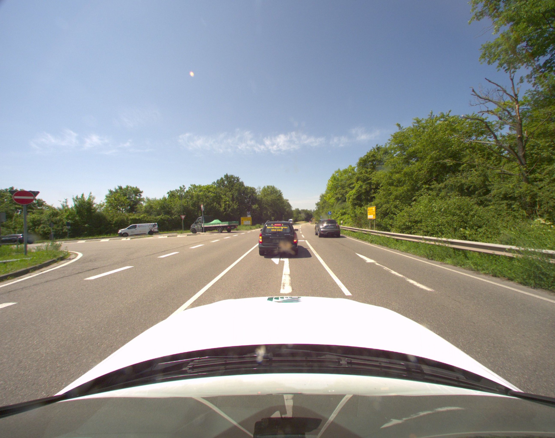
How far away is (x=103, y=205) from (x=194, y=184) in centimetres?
1894

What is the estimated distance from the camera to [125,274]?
6.00 metres

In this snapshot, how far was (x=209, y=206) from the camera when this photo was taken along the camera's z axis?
47.9 metres

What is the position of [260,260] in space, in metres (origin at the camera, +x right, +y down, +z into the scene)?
(-0.78, 1.57, 7.71)

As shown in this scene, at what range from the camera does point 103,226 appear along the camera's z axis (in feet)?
117

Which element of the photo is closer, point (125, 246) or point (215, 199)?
point (125, 246)

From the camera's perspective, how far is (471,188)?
37.5 feet

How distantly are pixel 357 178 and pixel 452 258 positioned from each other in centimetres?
2067

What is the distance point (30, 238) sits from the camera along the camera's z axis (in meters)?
28.7

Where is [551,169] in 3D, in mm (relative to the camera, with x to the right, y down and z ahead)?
(10690, -1882, 8213)

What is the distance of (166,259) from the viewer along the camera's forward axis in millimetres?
7998

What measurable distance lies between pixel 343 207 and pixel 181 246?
29.9 metres

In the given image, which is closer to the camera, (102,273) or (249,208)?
(102,273)

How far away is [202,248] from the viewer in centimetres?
1100

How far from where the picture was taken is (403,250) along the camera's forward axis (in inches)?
370

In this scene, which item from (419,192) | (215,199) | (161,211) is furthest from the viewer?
(215,199)

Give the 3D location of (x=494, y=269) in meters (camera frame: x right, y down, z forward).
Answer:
(5.52, 1.32, 5.38)

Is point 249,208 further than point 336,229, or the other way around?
point 249,208

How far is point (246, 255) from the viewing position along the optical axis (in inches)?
355

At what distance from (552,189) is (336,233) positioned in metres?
10.5

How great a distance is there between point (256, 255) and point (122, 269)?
461 centimetres

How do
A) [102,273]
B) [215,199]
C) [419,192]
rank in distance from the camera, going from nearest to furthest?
[102,273]
[419,192]
[215,199]

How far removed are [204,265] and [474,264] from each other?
820 cm
